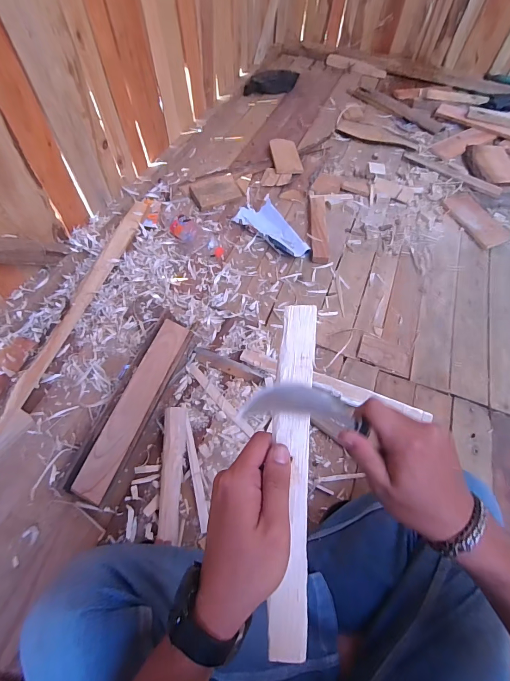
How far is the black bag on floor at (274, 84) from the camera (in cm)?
157.8
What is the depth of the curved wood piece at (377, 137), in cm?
143.6
